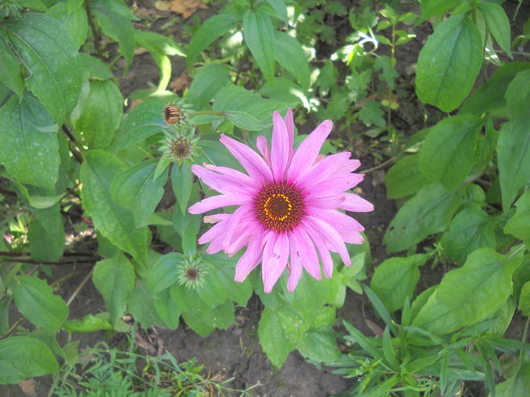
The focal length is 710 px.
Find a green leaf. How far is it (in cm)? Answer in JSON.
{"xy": [107, 207], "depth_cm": 47.6}
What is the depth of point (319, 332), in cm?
57.5
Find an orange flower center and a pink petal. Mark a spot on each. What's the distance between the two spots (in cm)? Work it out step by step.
Orange flower center: pixel (279, 206), depth ≈ 40.8 cm
Pink petal: pixel (279, 148), depth ≈ 38.9 cm
Offset across the image ≈ 3.2 cm
Depth offset = 40.8 - 38.9 = 1.9 cm
Distance = sqrt(offset across the image^2 + depth offset^2) = sqrt(3.2^2 + 1.9^2) = 3.7 cm
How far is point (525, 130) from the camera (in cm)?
47.2
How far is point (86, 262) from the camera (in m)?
0.61
